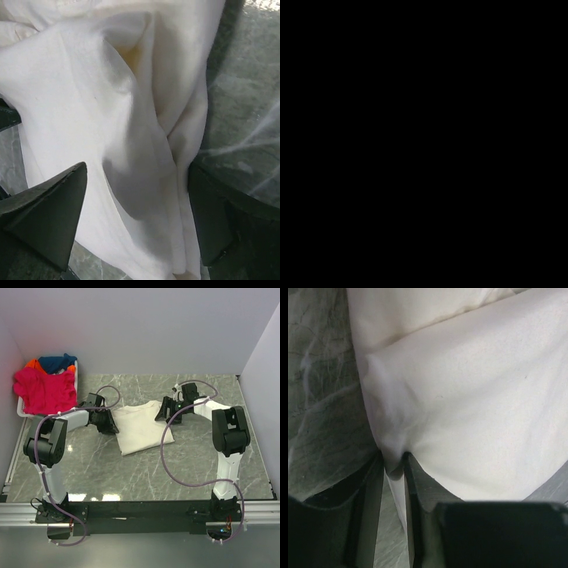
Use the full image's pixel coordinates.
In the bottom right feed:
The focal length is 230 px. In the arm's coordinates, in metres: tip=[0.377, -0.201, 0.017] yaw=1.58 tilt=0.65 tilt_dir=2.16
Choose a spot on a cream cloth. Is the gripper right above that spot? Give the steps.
Cream cloth: at (449, 405)
Spot straight below the gripper: (393, 456)
Gap right in the image ≈ 0.028 m
Gap up in the image ≈ 0.037 m
Image right, in the arm's axes = (cos(yaw), sin(yaw)) = (cos(1.58), sin(1.58)) = (-0.009, 1.000)
Image up, in the arm's axes = (-sin(yaw), cos(yaw)) = (-1.000, -0.009)
Move = gap right × image right + gap up × image up = 0.028 × (-0.009, 1.000) + 0.037 × (-1.000, -0.009) = (-0.037, 0.028) m
Goal = tip + move = (0.377, -0.201) + (-0.037, 0.028) = (0.340, -0.173) m
Distance to move = √((-0.037)² + 0.028²) = 0.046 m
Lined up (within 0.02 m)? 0.046 ≥ 0.02, so no
